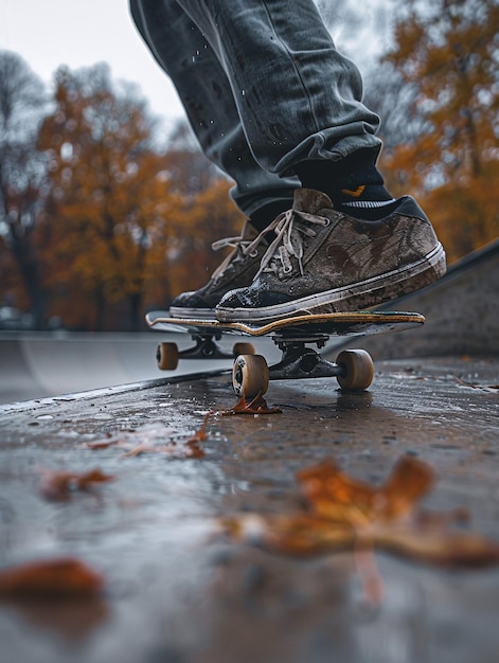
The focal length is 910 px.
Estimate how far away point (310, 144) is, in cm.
105.5
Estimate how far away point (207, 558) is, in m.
0.604
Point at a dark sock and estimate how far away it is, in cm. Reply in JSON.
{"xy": [350, 183], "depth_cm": 109.1}
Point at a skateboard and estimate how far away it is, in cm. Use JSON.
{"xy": [289, 345], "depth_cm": 123.0}
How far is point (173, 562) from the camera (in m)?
0.601
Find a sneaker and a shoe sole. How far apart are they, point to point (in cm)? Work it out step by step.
Sneaker: at (337, 261), depth ≈ 105.4 cm
Shoe sole: at (350, 293), depth ≈ 104.2 cm
Difference in the image plane ≈ 4.1 cm
Depth difference = 105.4 − 104.2 = 1.2 cm
Total distance = √(difference in the image plane² + depth difference²) = √(4.1² + 1.2²) = 4.3 cm
